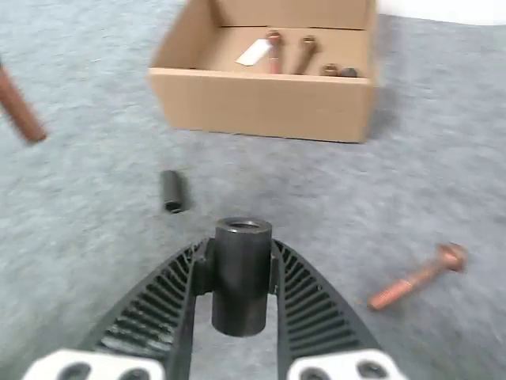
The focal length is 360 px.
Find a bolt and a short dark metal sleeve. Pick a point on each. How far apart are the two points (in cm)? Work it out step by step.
Bolt: pixel (452, 255), depth ≈ 24.2 cm
Short dark metal sleeve: pixel (243, 241), depth ≈ 11.6 cm
Difference across the image ≈ 13.8 cm
Depth difference = 24.2 − 11.6 = 12.6 cm
Total distance = √(difference across the image² + depth difference²) = √(13.8² + 12.6²) = 18.7 cm
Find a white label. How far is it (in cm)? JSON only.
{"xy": [261, 47], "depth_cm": 41.6}
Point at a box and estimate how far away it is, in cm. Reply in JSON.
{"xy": [206, 91], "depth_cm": 30.5}
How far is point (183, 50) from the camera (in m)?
0.370
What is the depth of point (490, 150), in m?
0.305
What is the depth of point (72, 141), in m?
0.355
